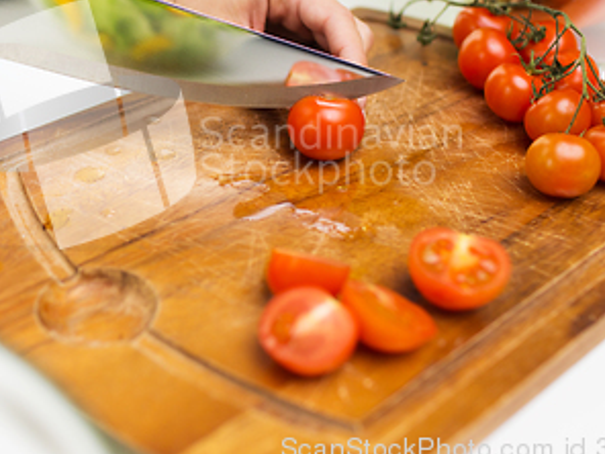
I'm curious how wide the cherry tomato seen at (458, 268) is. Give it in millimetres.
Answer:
around 37 mm
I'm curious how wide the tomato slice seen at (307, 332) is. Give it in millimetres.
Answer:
around 33 mm
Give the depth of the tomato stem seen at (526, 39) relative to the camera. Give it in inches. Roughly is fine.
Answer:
around 20 in
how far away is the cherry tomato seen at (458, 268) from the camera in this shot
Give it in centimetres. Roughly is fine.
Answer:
around 37 cm
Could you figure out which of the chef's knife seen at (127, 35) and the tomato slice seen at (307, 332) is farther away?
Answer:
the chef's knife
